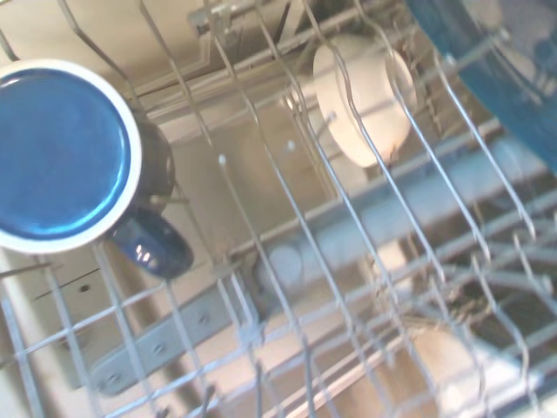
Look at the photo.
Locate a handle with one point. (150, 246)
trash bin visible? no
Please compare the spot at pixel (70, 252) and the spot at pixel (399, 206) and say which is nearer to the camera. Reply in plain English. The spot at pixel (399, 206) sits closer.
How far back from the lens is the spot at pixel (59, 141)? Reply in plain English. Estimated at 23.5 centimeters.
